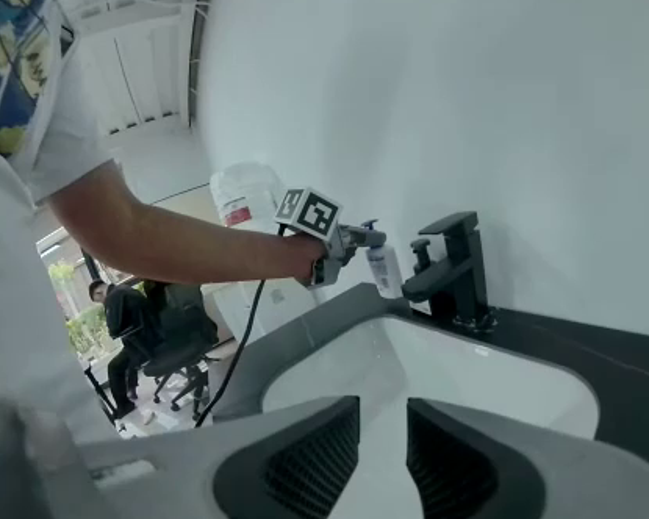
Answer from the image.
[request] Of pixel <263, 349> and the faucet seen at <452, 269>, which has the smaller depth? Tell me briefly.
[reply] The faucet seen at <452, 269> is nearer the lens.
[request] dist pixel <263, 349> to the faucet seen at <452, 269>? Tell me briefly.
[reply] Around 17.3 in, point to point.
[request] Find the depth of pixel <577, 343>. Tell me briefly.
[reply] The camera is 7.2 in from pixel <577, 343>.
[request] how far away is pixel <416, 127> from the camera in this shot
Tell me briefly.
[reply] 14.6 in or so.
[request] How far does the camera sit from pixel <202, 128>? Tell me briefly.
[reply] Depth: 97.0 in.
